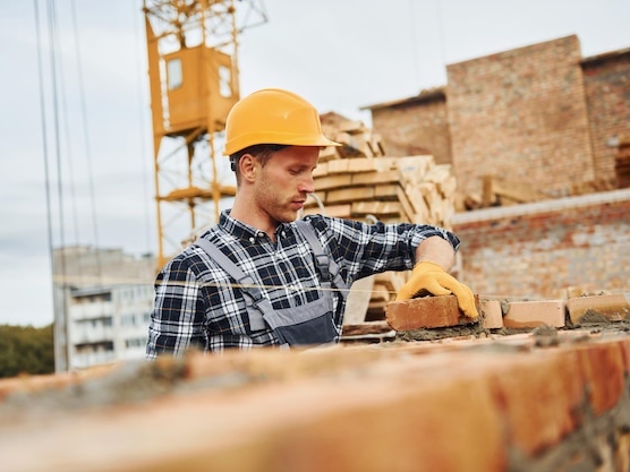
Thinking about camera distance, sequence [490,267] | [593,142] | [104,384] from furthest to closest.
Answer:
[593,142]
[490,267]
[104,384]

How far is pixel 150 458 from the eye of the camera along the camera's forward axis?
1.61ft

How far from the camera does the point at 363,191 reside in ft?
18.3

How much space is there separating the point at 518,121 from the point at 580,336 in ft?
48.3

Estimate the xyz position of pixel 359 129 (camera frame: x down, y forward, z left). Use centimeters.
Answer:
(-100, 620, -42)

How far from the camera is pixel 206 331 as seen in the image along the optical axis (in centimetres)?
272

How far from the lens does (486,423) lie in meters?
0.79

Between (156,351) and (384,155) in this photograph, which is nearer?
(156,351)

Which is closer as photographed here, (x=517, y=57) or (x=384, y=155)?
(x=384, y=155)

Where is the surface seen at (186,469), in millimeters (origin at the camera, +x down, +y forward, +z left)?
(173, 490, 95)

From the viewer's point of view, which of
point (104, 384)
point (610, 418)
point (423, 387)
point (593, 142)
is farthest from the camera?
point (593, 142)

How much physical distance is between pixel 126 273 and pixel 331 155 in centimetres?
3097

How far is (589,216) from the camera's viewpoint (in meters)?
9.27

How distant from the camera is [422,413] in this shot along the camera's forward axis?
69 cm

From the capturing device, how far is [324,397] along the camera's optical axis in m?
0.65

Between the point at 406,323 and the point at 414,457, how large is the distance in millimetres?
1943

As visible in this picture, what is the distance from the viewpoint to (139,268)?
35781 mm

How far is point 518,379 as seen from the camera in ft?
2.90

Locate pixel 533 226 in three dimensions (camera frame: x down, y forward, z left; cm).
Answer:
(-13, 963, -318)

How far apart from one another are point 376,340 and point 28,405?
310cm

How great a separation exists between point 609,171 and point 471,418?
15265 millimetres

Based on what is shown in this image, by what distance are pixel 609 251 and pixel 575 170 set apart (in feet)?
20.3

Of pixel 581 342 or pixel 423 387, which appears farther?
pixel 581 342
